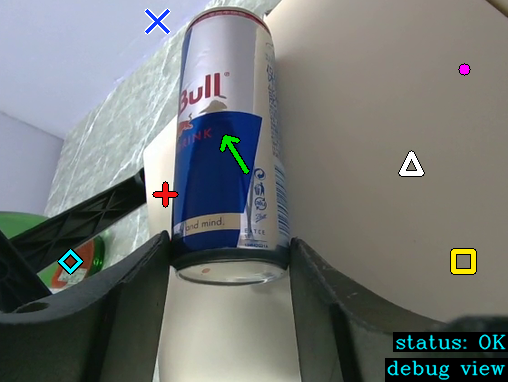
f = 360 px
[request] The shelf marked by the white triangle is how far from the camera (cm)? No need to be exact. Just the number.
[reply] 14
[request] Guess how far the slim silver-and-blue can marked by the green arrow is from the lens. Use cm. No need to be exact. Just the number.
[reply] 14
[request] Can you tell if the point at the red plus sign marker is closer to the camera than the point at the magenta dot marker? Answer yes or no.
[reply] no
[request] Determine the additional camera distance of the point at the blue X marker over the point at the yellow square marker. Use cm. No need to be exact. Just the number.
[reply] 30
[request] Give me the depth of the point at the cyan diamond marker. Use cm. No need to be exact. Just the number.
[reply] 33
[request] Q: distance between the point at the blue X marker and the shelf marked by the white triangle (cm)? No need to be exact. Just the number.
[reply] 38
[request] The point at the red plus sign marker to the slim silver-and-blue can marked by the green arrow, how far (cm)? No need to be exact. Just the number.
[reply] 13
